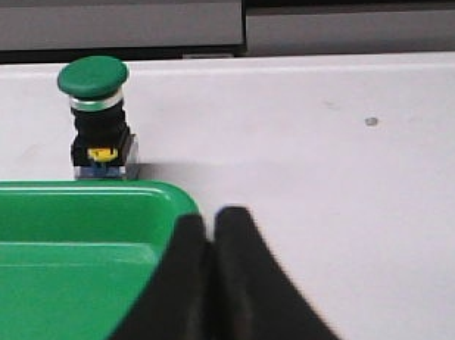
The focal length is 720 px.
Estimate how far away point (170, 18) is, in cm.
55.6
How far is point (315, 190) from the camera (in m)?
0.409
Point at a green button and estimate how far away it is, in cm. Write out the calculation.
Position in the image: (94, 77)
Endpoints: (58, 78), (127, 78)
Apparent size = 127 - 58 = 69 px
Physical size ≈ 3.7 cm
Distance from the camera = focal length * physical size / apparent size = 720 * 3.7 / 69 = 38.6 cm
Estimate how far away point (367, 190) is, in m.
0.406
